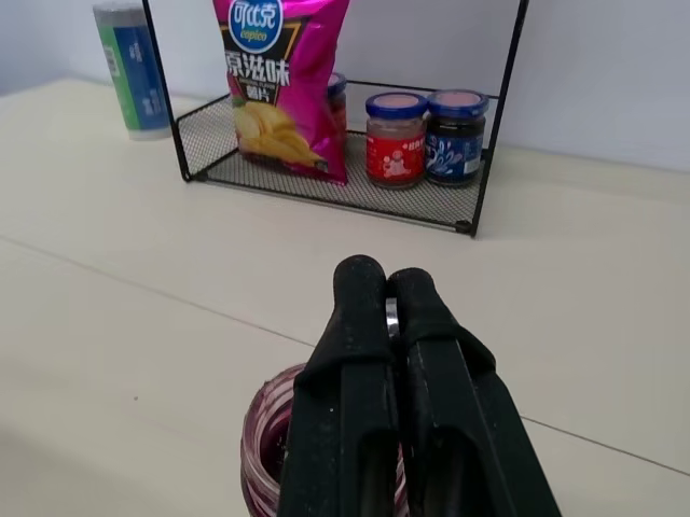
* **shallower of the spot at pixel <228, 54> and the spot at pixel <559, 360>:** spot at pixel <559, 360>
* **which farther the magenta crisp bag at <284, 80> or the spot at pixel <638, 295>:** magenta crisp bag at <284, 80>
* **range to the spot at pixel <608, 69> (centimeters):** 46.9
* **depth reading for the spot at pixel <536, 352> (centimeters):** 26.8
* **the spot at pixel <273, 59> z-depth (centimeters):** 36.7
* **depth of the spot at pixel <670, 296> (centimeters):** 31.3
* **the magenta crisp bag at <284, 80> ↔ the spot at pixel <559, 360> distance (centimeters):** 30.8
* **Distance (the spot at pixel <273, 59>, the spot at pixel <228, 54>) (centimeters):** 5.0
